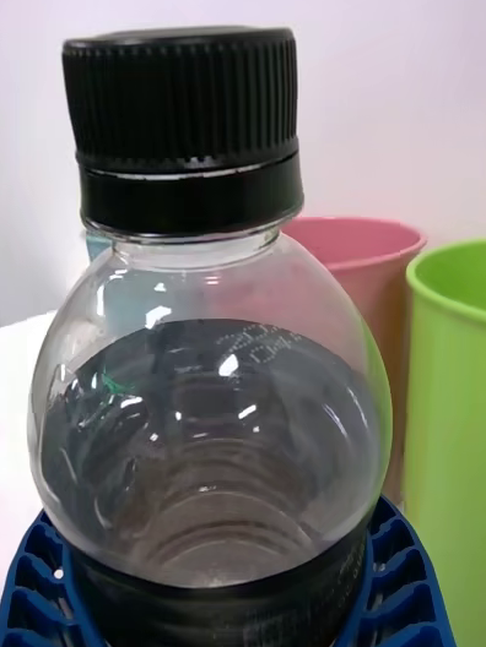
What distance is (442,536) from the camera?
0.846 ft

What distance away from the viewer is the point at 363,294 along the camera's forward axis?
0.287m

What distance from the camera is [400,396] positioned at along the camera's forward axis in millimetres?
332

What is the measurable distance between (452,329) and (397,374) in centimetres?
11.2

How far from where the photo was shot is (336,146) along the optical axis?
42.8 centimetres

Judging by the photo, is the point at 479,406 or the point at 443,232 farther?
the point at 443,232

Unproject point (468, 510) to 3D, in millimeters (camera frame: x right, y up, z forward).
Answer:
(109, -91, 235)

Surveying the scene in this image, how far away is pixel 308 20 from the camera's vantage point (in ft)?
1.348

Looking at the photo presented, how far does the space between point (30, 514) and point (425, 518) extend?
0.332 m

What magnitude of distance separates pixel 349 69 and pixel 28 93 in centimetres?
58.4

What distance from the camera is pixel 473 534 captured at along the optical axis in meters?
0.237

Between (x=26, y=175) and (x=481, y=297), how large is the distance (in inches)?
32.35

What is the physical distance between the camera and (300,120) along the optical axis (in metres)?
0.446

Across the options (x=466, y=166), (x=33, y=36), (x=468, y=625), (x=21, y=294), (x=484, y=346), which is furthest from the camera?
(x=21, y=294)

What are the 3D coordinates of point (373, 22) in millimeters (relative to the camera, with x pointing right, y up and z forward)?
(99, 229, 375)

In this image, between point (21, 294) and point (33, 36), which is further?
point (21, 294)

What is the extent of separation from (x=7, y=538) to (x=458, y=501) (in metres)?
0.352

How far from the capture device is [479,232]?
0.368 meters

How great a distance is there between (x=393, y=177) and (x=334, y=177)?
2.23 inches

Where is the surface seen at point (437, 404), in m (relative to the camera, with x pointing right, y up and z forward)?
(0.095, -0.040, 0.238)

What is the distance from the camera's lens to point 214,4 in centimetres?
47.0

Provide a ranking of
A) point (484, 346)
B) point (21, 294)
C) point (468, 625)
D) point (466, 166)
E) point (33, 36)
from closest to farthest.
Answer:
point (484, 346) < point (468, 625) < point (466, 166) < point (33, 36) < point (21, 294)

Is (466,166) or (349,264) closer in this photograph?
(349,264)
